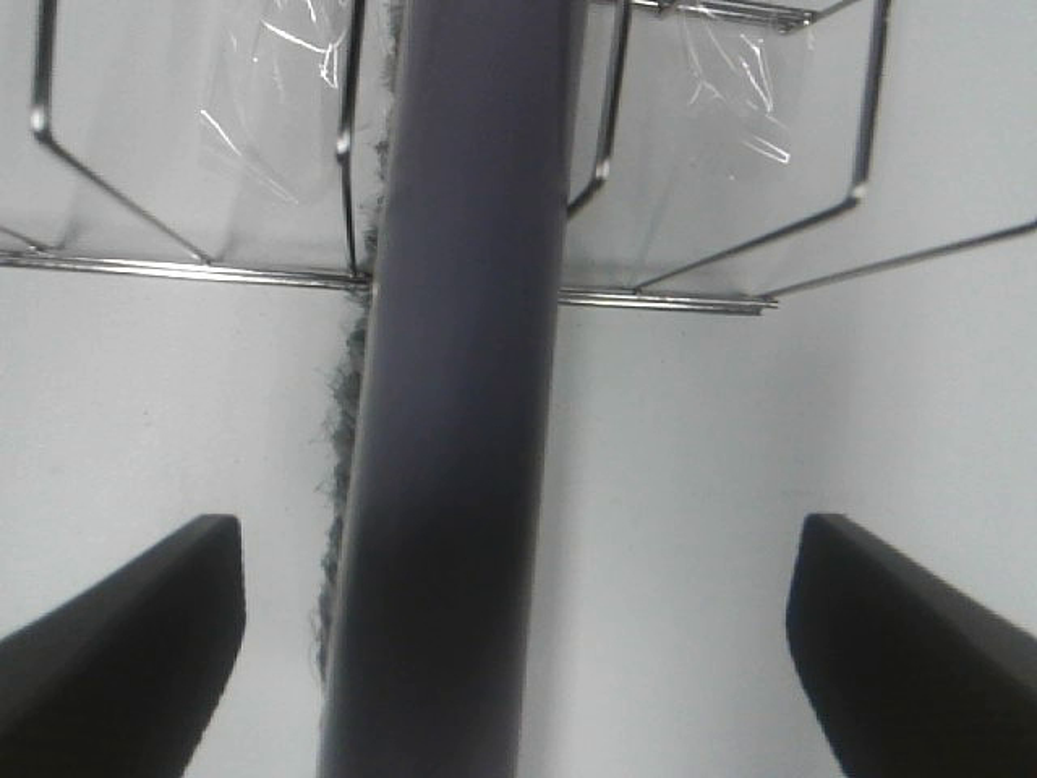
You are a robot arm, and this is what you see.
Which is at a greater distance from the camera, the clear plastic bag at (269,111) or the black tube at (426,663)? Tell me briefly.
The clear plastic bag is the more distant one.
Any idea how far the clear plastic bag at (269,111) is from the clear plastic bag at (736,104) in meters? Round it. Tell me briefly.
Around 0.13 meters, point to point.
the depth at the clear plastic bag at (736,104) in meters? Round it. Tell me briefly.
I'd say 0.23 meters.
